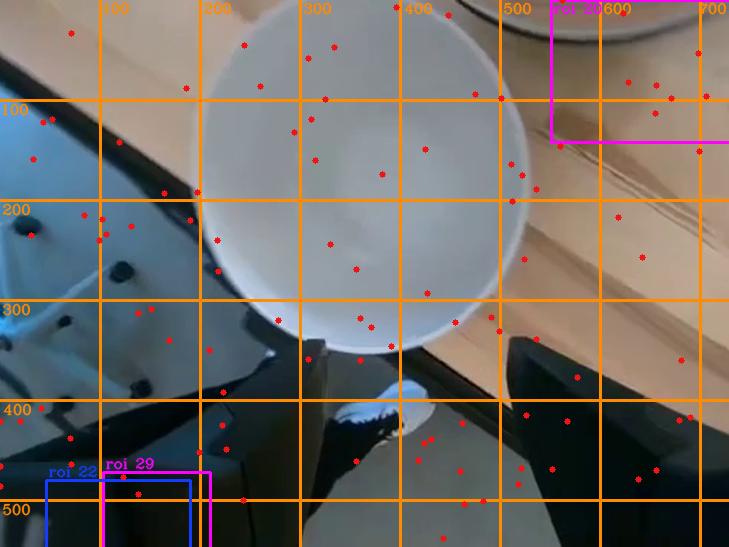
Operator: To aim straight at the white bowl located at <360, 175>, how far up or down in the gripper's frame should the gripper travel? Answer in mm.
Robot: up: 10
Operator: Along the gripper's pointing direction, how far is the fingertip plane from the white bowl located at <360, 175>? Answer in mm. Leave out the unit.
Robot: 189
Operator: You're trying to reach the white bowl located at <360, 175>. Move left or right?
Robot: left
